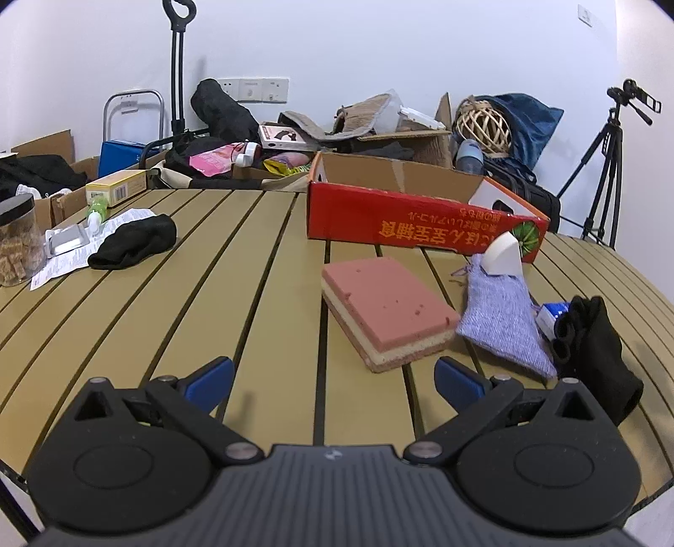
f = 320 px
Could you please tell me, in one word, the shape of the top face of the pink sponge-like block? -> Rectangular
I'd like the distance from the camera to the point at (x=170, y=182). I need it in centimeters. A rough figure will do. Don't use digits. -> sixty-two centimetres
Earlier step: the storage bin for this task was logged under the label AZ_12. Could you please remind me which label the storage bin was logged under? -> The label AZ_12.
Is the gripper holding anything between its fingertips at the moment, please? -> No, there is nothing held between the gripper's fingertips.
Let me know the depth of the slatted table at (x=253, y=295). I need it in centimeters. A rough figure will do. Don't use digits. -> twenty-seven centimetres
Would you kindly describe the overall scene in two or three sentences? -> A two-fingered gripper with blue pads faces a tan slatted table holding several items, including a pink and cream layered block, a lavender fabric item and some dark cloth. A red open cardboard box sits farther back on the table. Behind it are assorted clutter against a pale wall and a black tripod on the right.
